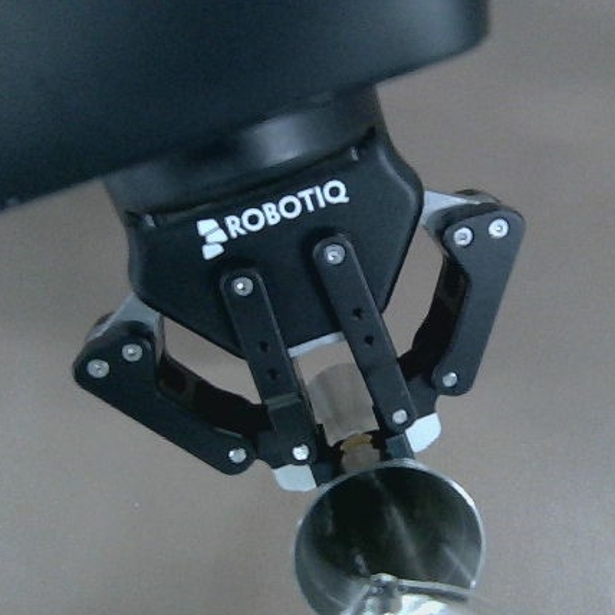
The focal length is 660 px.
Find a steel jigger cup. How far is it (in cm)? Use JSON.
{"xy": [394, 518], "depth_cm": 16.9}
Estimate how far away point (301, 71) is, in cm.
7.4
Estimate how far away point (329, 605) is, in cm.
16.5
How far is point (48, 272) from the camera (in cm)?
36.0
